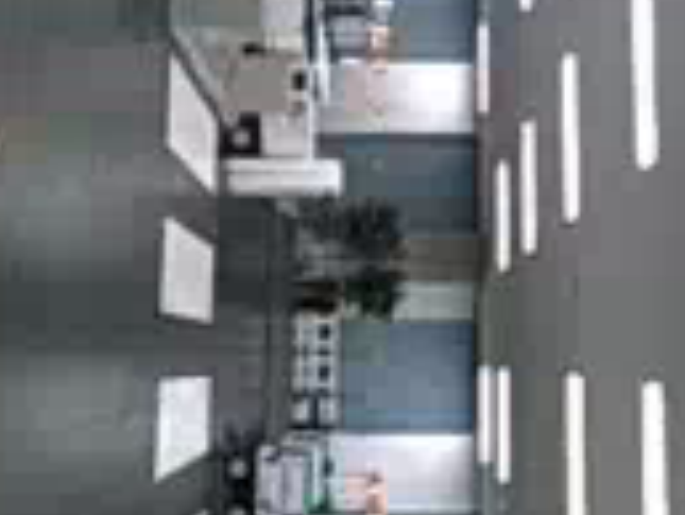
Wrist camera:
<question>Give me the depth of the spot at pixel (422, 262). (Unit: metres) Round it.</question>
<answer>Roughly 13.0 meters from the viewpoint.</answer>
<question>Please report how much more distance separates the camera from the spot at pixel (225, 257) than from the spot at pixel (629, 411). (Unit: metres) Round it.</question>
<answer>It's 2.1 meters deeper.</answer>
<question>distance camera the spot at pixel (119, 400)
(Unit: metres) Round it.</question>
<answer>It's 5.5 meters away.</answer>
